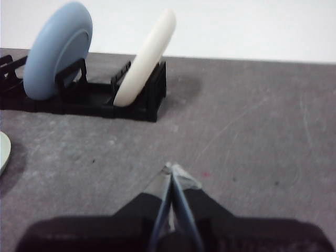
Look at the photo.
The overall length of the beige plate near (147, 58) works out to 17.1 centimetres.
